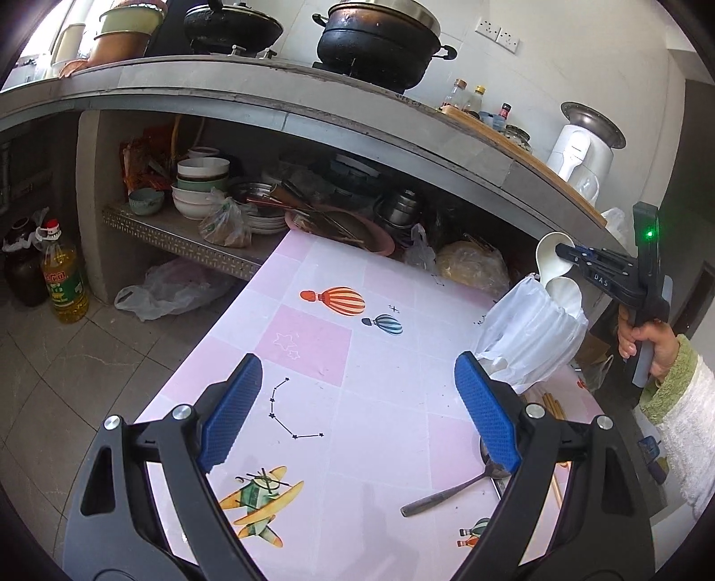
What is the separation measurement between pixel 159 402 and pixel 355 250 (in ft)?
1.39

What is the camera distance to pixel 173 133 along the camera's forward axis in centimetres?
67.8

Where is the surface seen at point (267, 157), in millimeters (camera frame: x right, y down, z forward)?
(-337, -462, 885)

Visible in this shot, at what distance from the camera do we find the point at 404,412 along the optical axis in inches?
10.70

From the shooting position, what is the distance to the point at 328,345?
1.041 ft

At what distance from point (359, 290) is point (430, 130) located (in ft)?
0.90

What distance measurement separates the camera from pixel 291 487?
160mm

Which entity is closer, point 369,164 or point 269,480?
point 269,480

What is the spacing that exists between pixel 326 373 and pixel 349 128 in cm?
34.2

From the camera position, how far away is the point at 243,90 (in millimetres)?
330

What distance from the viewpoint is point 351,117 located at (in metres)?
0.35

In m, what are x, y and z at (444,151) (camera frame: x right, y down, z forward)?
(0.131, -0.204, 0.374)

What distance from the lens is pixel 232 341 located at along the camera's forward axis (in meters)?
0.26

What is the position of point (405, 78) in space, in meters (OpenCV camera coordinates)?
(0.108, -0.477, 0.502)

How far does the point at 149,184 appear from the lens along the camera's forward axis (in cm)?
58.4

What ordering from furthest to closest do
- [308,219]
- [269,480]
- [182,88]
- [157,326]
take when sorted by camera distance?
[157,326] → [308,219] → [182,88] → [269,480]

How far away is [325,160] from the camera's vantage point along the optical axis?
0.80 meters

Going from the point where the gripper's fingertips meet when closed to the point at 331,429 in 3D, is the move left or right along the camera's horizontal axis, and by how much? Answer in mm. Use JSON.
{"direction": "left", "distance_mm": 25}

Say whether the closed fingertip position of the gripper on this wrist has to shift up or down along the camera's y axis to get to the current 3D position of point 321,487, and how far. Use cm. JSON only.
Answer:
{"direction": "down", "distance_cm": 12.5}

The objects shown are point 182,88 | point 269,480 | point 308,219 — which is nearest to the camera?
point 269,480

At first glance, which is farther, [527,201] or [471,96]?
[471,96]

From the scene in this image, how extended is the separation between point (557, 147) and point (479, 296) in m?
0.66

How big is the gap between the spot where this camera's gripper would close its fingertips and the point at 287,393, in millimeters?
147

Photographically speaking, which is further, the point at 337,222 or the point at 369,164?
the point at 369,164

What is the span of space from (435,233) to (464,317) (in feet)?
1.40

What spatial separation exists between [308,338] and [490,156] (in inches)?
15.13

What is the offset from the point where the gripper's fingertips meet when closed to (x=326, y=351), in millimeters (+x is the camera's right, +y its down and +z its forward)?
(-38, 43, 176)
